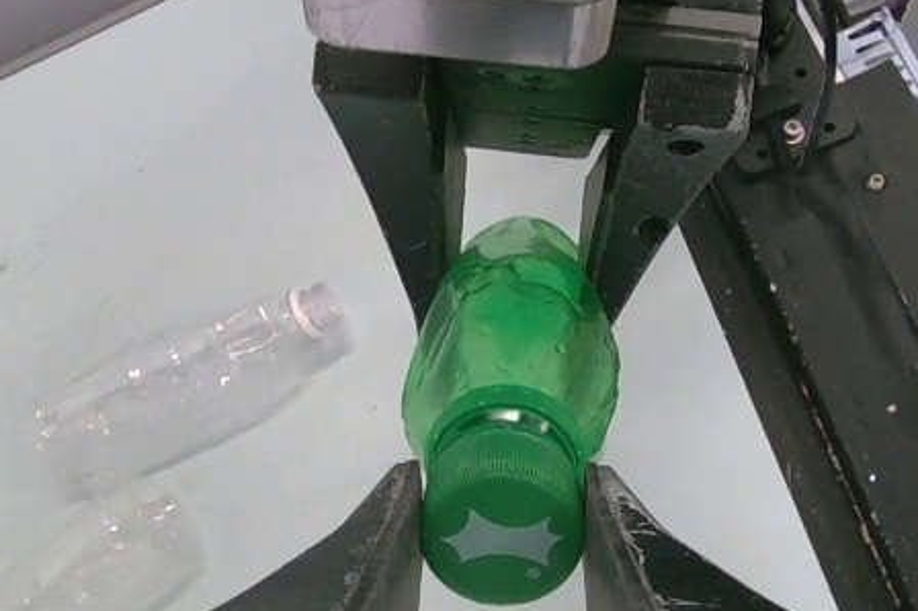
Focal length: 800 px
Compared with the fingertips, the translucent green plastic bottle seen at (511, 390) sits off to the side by 0.001 metres to the right.
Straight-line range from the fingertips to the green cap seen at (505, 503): 0.010 metres.
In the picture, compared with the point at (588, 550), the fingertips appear higher.
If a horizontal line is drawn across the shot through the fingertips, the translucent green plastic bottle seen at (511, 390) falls above it.
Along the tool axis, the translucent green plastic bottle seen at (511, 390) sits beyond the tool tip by 0.019 metres.
